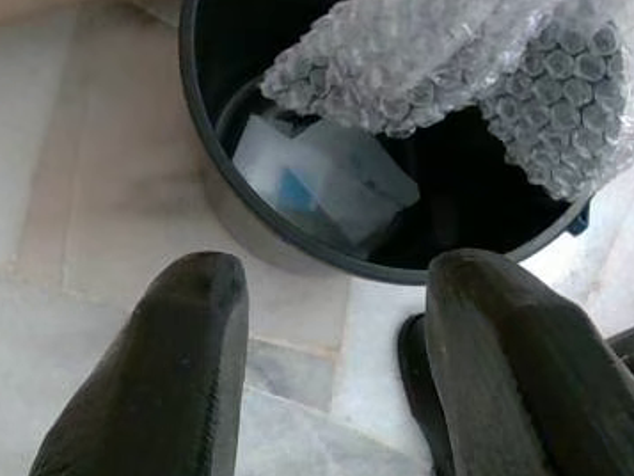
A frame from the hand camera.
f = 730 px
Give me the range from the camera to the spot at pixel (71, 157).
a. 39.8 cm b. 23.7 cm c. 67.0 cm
c
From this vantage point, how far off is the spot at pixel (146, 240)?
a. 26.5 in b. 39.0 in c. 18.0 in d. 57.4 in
a
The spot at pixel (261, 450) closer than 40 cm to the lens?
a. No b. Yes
a
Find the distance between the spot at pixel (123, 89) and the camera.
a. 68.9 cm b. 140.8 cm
a
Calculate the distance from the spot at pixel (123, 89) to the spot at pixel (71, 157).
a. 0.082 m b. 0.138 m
a
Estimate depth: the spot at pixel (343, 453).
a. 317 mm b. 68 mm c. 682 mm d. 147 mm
c
